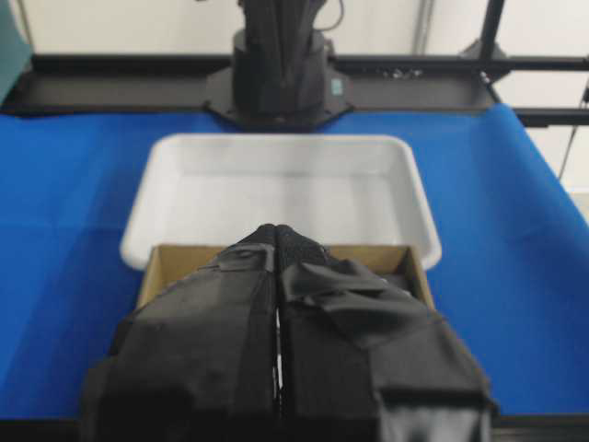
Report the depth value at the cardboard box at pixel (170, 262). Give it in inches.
18.8

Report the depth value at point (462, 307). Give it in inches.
19.4

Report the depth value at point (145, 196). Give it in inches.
22.0

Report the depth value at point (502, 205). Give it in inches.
23.9

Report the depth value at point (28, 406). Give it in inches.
16.2

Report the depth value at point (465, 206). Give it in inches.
23.9

